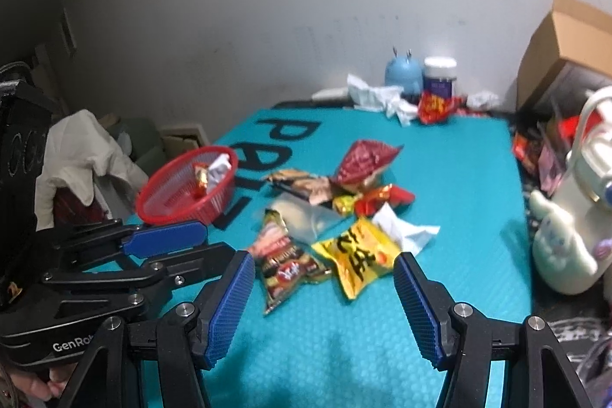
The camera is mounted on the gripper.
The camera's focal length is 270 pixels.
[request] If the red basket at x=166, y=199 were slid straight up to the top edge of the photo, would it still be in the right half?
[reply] no
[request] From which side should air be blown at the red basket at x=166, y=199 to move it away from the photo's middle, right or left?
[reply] right
